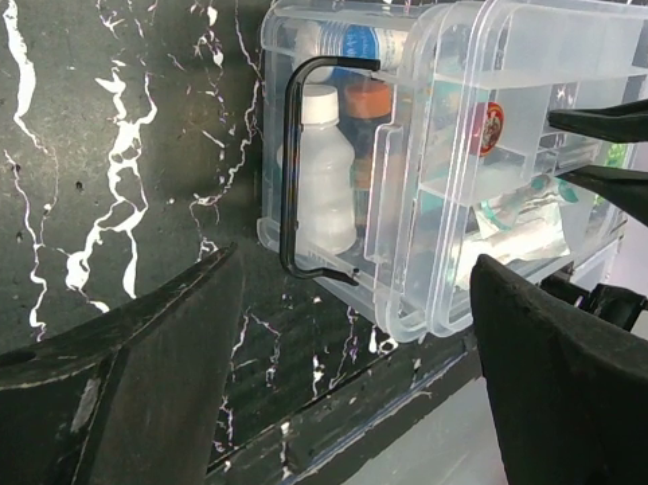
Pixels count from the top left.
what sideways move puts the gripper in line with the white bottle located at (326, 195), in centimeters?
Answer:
left 1.9 centimeters
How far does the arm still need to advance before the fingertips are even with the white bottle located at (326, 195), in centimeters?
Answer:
11.2 centimeters
